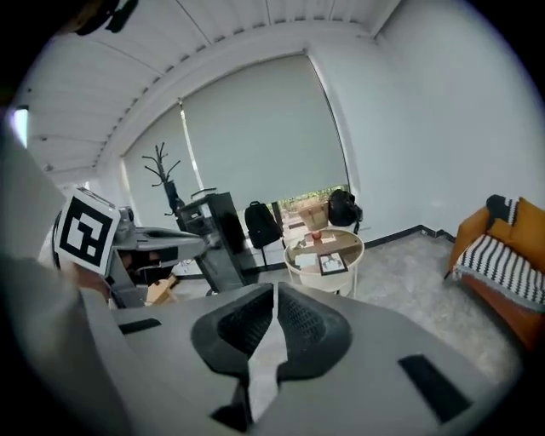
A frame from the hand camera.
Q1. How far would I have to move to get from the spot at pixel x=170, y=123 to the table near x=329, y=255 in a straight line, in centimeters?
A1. About 255.3cm

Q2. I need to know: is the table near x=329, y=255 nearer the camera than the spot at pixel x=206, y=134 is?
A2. Yes

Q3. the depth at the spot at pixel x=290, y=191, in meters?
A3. About 1.480m

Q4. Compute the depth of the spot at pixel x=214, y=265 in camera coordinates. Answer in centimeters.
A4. About 112.6cm

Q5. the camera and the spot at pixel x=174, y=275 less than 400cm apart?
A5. Yes

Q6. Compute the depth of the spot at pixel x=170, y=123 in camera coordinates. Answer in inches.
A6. About 51.0in

